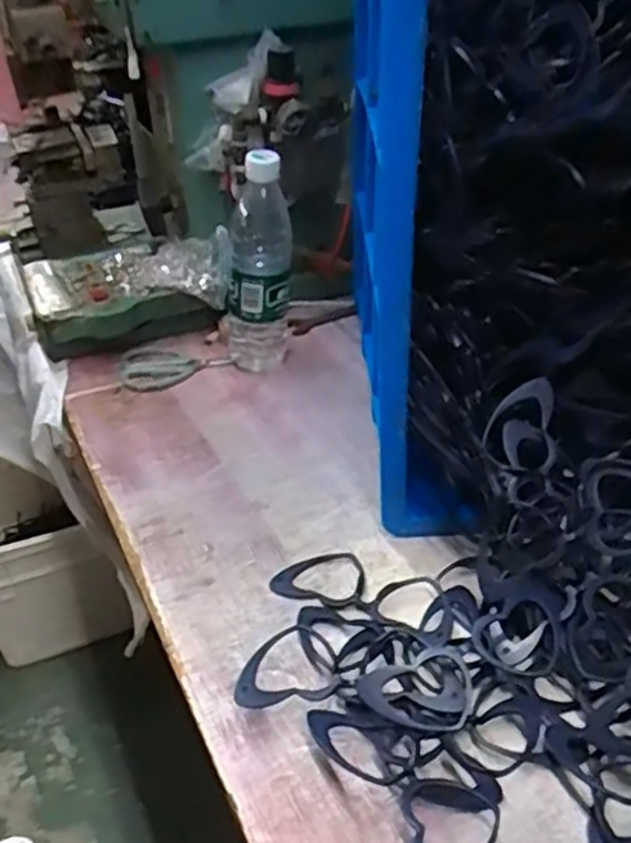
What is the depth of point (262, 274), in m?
0.773
